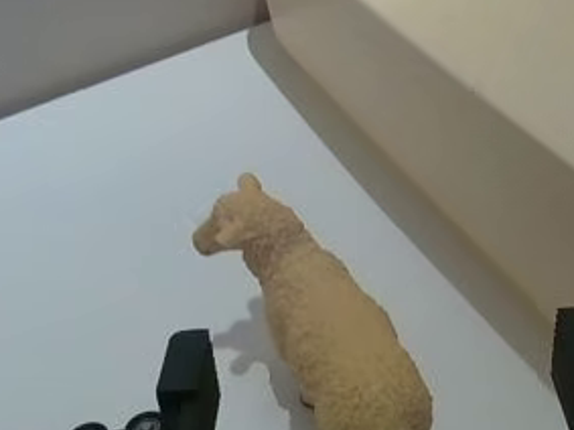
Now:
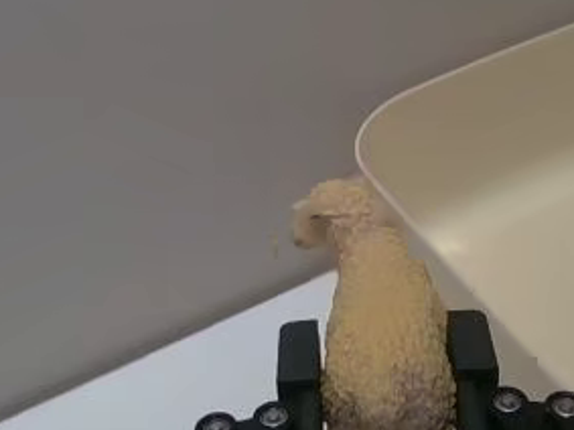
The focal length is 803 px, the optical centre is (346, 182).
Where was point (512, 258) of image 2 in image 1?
[398, 27]
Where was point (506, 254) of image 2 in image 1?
[392, 24]
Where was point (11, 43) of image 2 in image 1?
out of view
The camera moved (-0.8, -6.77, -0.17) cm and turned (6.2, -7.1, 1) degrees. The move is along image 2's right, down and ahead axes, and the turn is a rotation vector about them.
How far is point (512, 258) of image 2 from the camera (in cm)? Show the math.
In image 1: (398, 27)
Lens distortion: small
With the camera's turn undone = (398, 27) rotated by (-6.2, 7.1, -1) degrees = (496, 112)
Disparity in y = 112 - 258 = -146 px
Pixels from centre = 112 - 182 = -70 px
Depth = (focal length * move down - pixels from centre * move ahead) / disparity = (803 * (-6.77) - (-70) * (-0.17)) / (-146) = (-5436.31 - 11.9) / (-146) = -5448.21 / (-146) = 37.3 cm
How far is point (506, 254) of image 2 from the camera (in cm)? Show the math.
In image 1: (392, 24)
Lens distortion: small
With the camera's turn undone = (392, 24) rotated by (-6.2, 7.1, -1) degrees = (490, 110)
Disparity in y = 110 - 254 = -144 px
Pixels from centre = 110 - 182 = -72 px
Depth = (focal length * move down - pixels from centre * move ahead) / disparity = (803 * (-6.77) - (-72) * (-0.17)) / (-144) = (-5436.31 - 12.24) / (-144) = -5448.55 / (-144) = 37.8 cm
